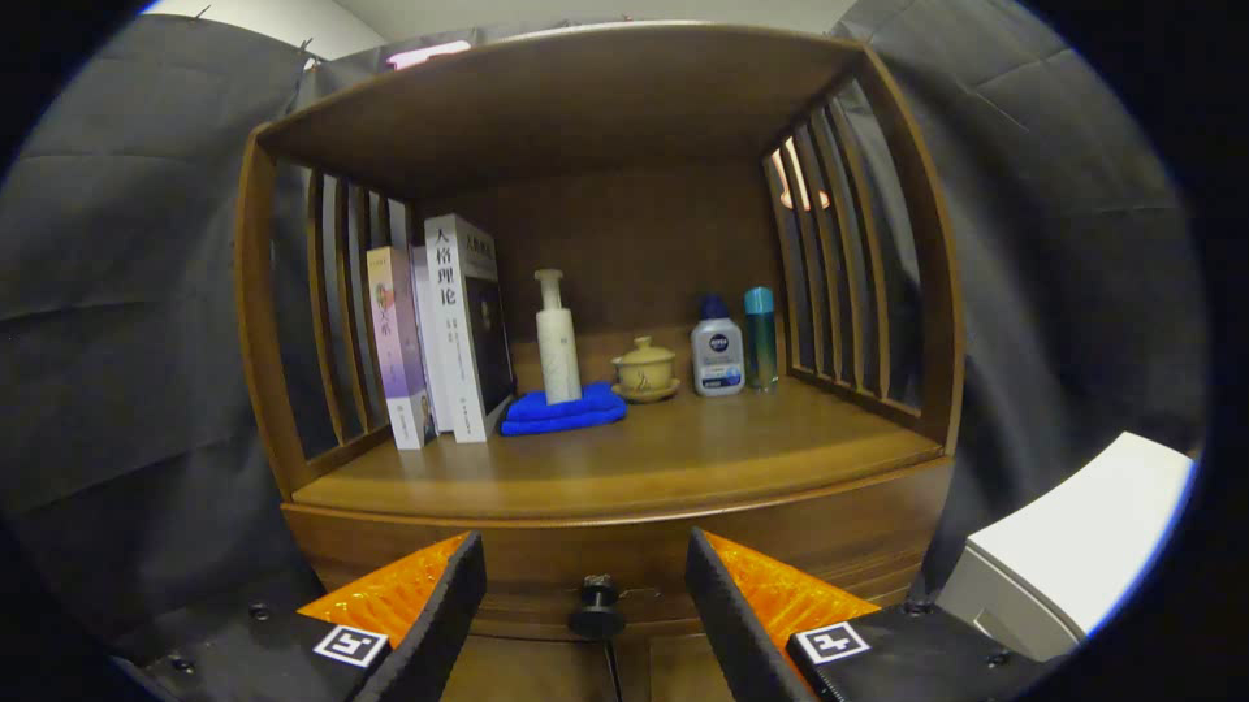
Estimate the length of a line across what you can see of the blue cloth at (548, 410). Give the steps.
Physical size ≈ 12.5 cm
Edge pixels: (505, 416), (623, 401)
Size in the image = sqrt((623 - 505)^2 + (416 - 401)^2) = 119 px
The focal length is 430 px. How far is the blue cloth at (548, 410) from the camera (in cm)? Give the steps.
Distance from the camera = focal length * physical size / size in the image = 430 * 12.5 / 119 = 45.2 cm
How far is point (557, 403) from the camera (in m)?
0.446
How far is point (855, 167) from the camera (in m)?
0.302
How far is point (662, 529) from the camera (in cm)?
24.5
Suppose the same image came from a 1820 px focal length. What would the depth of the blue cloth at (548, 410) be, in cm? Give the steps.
Distance from the camera = focal length * physical size / size in the image = 1820 * 12.5 / 119 = 191.2 cm
